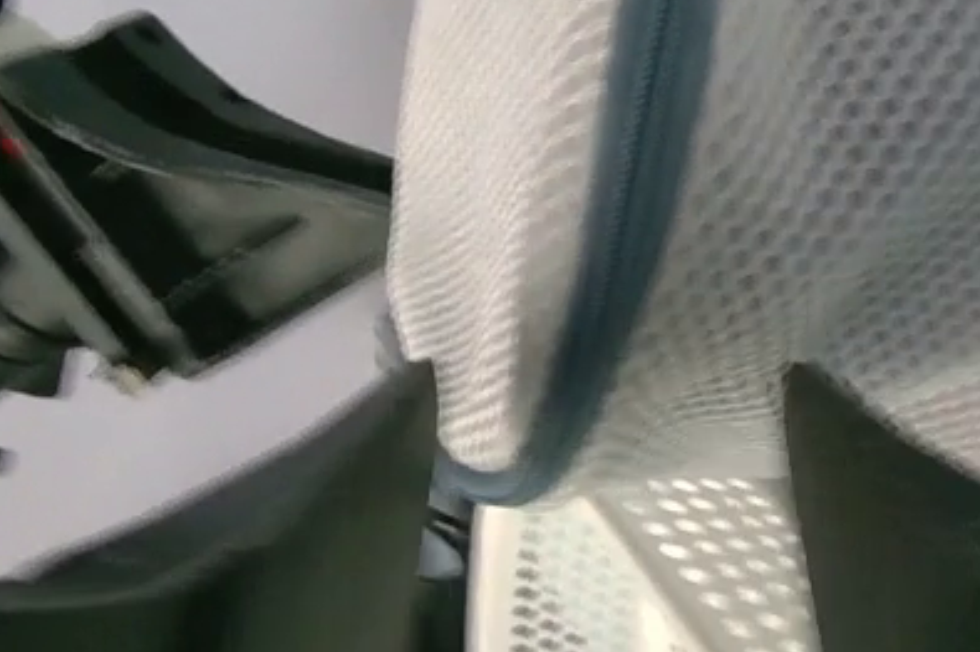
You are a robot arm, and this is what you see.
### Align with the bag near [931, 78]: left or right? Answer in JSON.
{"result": "right"}

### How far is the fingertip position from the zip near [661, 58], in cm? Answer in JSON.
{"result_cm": 5.2}

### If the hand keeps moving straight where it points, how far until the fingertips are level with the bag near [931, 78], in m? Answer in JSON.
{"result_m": 0.020}

